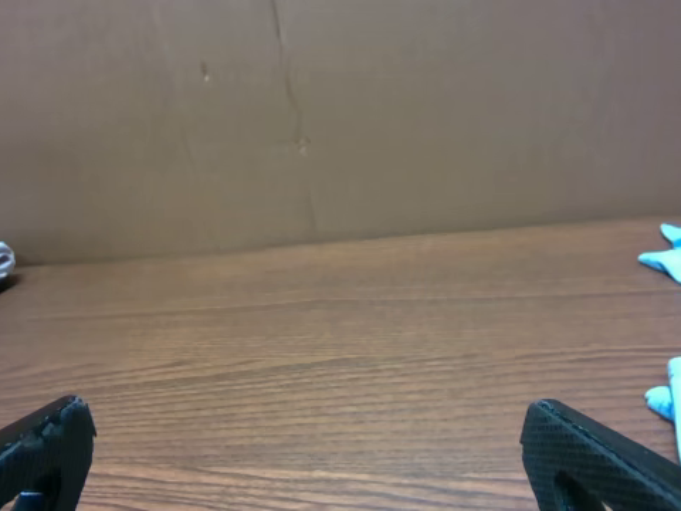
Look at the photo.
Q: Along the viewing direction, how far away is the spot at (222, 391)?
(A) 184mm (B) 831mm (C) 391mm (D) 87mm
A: C
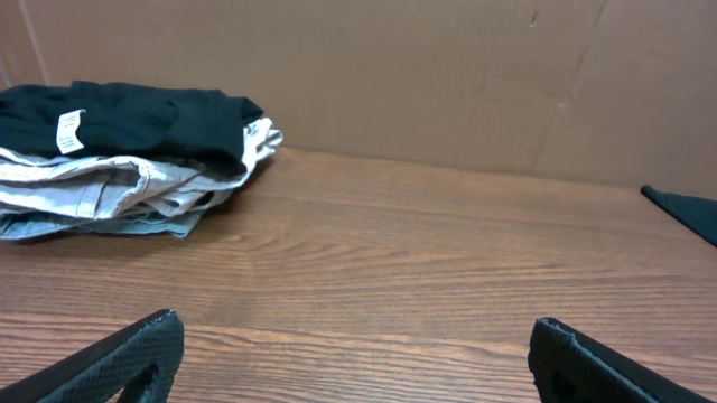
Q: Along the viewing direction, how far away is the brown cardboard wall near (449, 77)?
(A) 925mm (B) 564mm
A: B
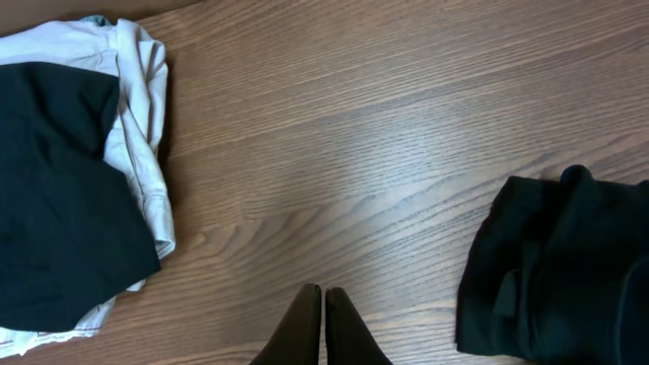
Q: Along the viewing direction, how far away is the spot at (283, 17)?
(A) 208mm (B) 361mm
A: B
